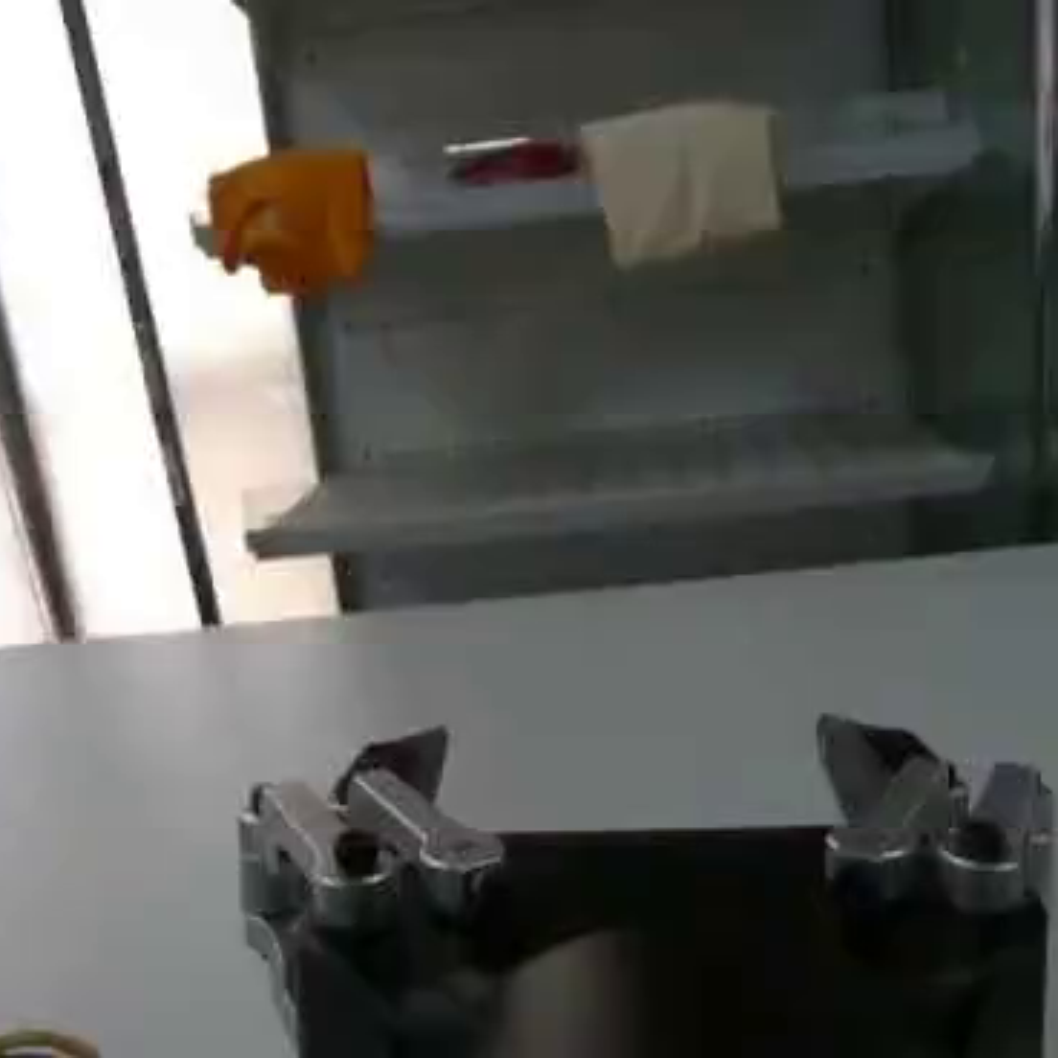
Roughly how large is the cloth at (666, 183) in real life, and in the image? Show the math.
Actual size ≈ 19.3 cm
Endpoints: (598, 197), (770, 162)
Apparent size = √((770 − 598)² + (197 − 162)²) = 176 px
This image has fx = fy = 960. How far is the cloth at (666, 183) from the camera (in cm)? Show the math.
Distance = focal length × actual size / apparent size = 960 × 19.3 / 176 = 105.3 cm
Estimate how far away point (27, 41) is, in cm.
162.2
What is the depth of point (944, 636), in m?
0.485
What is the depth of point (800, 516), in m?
1.489
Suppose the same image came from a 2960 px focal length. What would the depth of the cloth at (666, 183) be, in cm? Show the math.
Distance = focal length × actual size / apparent size = 2960 × 19.3 / 176 = 324.6 cm
